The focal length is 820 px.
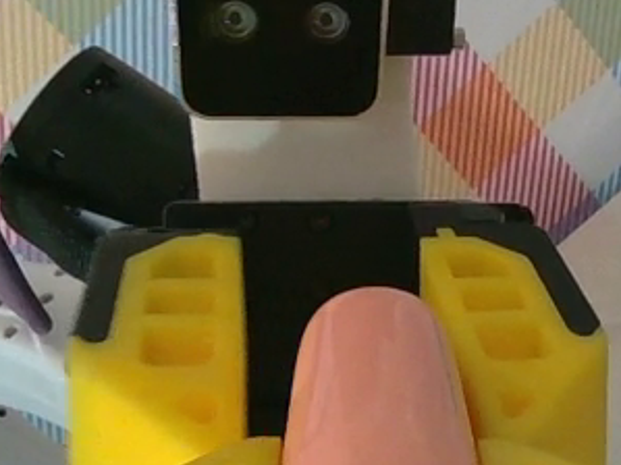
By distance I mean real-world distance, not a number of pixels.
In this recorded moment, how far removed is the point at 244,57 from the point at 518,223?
64 millimetres

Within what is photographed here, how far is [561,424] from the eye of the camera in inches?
4.29

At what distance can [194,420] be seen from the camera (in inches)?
4.22

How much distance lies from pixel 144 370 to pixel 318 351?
0.110 feet

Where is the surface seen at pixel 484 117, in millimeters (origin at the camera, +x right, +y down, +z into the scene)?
(167, -110, 766)

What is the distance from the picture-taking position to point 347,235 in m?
0.175

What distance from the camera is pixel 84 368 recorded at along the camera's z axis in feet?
0.386

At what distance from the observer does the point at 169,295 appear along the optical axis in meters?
0.134

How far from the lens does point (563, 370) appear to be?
0.382 ft

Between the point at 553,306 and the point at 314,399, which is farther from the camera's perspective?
the point at 553,306

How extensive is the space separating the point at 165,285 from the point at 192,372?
0.025 meters

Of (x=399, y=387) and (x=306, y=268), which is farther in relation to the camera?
(x=306, y=268)

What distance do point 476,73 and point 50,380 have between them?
538 mm

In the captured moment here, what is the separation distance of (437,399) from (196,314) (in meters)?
0.057

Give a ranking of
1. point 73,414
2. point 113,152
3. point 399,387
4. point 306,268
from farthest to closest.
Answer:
point 113,152 → point 306,268 → point 73,414 → point 399,387

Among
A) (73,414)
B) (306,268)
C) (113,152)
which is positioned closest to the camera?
(73,414)

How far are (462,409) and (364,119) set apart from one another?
4.07 inches

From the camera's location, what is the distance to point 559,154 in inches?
30.92

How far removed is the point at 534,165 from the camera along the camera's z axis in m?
0.787

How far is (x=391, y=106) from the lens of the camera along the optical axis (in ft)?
0.587

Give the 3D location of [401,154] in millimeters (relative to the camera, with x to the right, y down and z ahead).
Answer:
(21, -18, 187)

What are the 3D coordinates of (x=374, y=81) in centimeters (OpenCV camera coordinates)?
(1.3, -3.1, 16.6)

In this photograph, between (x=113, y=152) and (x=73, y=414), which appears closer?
(x=73, y=414)
